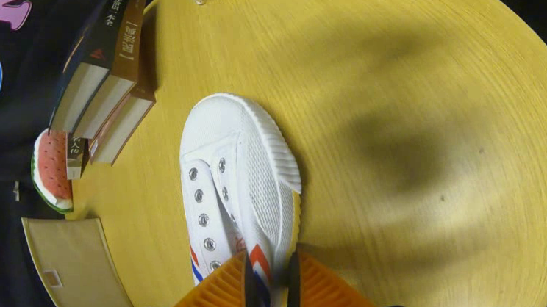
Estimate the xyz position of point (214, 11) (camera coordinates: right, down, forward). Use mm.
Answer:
(-79, -218, 262)

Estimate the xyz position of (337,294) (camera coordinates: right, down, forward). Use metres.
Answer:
(0.028, 0.070, 0.085)

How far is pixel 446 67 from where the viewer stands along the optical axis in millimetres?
128

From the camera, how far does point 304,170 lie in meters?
0.18

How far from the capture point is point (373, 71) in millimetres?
156

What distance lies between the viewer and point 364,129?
159mm

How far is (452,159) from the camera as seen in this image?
4.99 inches

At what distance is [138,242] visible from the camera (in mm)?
301

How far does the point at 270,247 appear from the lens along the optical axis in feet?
0.41

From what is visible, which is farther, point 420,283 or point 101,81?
point 101,81

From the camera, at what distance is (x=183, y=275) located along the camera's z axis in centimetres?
24.6

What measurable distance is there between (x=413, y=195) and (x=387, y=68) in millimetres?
104

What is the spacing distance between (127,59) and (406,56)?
0.30 metres

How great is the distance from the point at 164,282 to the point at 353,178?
30.2cm

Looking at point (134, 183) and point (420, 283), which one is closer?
point (420, 283)

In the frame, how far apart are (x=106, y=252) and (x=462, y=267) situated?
1.795ft

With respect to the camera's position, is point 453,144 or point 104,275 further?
point 104,275

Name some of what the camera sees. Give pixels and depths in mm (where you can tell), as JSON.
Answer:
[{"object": "shoe", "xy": [239, 180], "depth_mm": 136}, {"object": "watermelon-slice toy", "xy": [51, 172]}, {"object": "wooden table", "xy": [423, 106], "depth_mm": 138}]
